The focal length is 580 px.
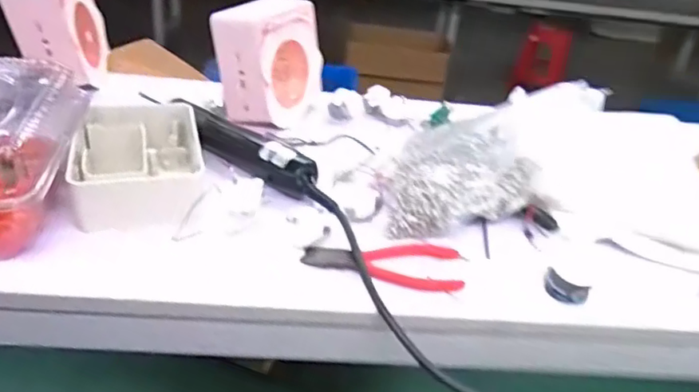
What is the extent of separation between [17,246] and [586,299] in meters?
0.447

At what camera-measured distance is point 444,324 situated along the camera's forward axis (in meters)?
0.451

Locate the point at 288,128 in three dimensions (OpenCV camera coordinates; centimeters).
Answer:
(-7.0, -7.7, 66.6)

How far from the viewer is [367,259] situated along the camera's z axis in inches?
18.52

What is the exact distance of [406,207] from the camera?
50.0 cm

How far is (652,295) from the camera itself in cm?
48.9

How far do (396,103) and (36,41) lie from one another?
0.403 meters

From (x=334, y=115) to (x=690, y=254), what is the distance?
40.0cm

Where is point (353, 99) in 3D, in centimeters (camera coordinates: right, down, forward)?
(0.5, -11.8, 70.4)

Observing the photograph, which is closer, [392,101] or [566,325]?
[566,325]

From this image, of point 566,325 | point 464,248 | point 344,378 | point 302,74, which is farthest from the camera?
point 344,378

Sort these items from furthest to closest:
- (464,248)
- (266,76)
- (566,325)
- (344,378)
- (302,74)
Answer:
(344,378)
(302,74)
(266,76)
(464,248)
(566,325)

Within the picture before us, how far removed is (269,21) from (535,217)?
323mm

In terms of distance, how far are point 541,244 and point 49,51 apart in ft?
1.792

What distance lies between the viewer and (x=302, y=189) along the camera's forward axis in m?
0.520

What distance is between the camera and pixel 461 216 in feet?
1.630

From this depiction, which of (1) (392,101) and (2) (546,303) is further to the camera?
(1) (392,101)

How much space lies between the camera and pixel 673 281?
1.638ft

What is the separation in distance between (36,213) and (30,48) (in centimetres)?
26.4

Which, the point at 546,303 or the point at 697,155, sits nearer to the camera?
the point at 546,303

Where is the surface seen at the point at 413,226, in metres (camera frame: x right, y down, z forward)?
(0.055, 0.026, 0.498)

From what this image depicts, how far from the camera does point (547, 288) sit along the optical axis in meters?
0.470

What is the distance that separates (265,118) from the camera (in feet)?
2.082
